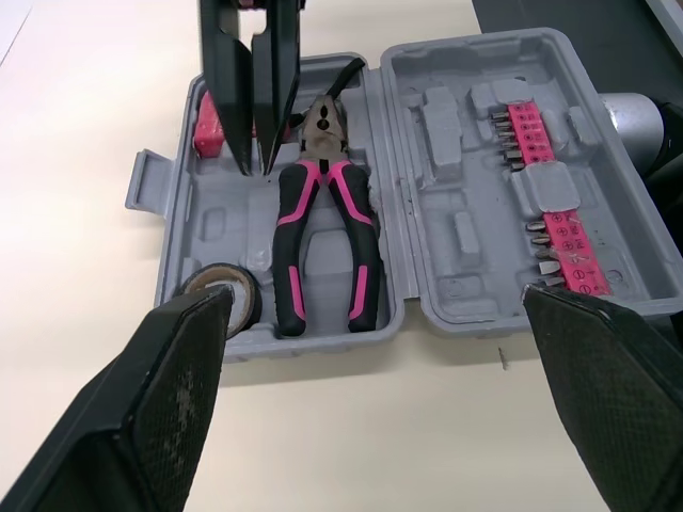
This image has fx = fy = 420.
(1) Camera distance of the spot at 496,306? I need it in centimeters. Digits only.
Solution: 20.4
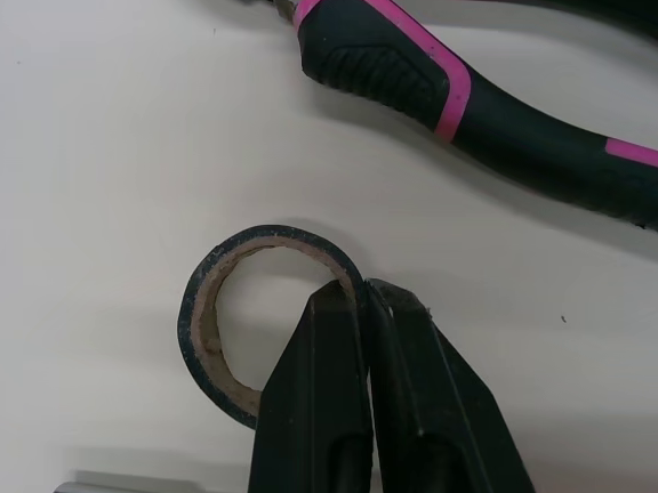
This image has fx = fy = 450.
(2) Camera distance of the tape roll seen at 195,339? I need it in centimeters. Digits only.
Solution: 9.1
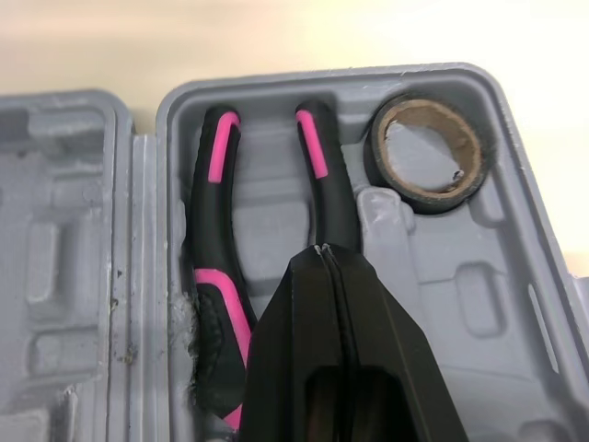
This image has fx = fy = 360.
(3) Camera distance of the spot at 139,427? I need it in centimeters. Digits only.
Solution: 9.6
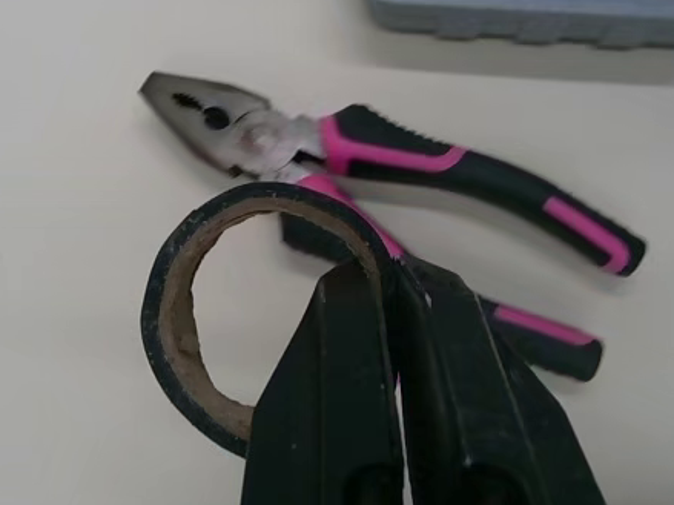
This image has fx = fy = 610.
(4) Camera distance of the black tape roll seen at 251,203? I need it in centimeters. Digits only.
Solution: 8.8
